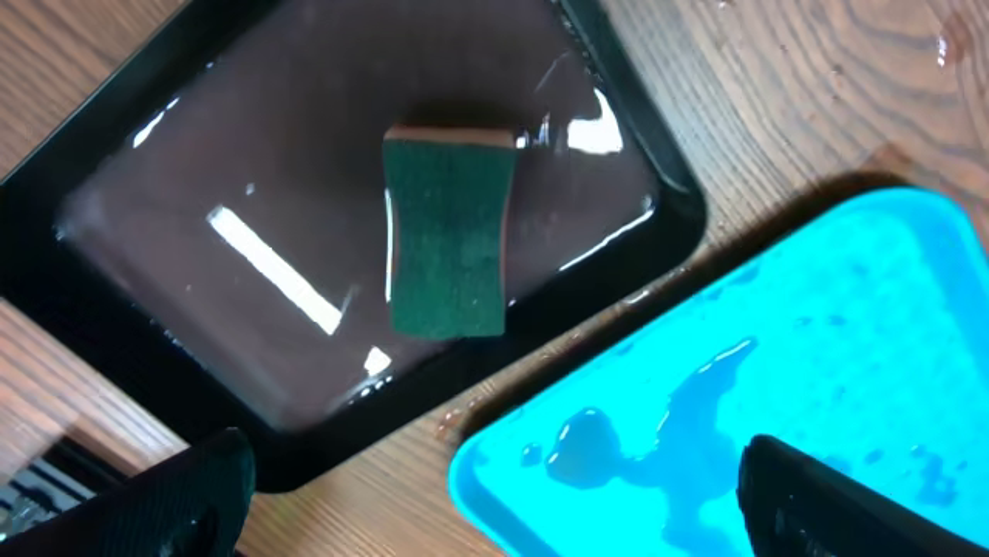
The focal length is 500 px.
- The green sponge at <448, 229>: how far in front of the fingers, along the direction the hand points? Reply in plain English.
- The green sponge at <448, 229>: 13.0 centimeters.
- The green sponge at <448, 229>, relative to the gripper: left side or right side? Reply in plain English.
- Left, no doubt.
- How far left or right of the fingertips is the wet dark tray at <187, 265>? Reply in plain English.
- 15.5 centimeters to the left to line up with the wet dark tray at <187, 265>.
- how far is the wet dark tray at <187, 265> in front of gripper along the direction its pointing
Reply in plain English.
- 15.9 centimeters.
